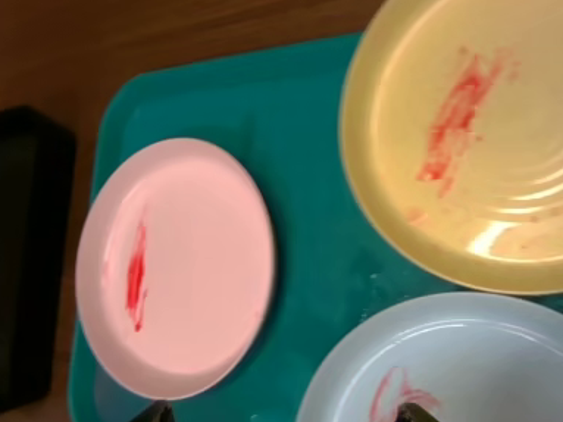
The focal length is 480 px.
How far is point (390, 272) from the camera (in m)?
0.280
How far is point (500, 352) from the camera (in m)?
0.239
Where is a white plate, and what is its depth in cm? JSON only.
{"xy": [177, 271], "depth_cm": 35.8}
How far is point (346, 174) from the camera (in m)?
0.273
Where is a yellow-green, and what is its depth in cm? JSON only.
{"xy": [551, 131], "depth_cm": 23.7}
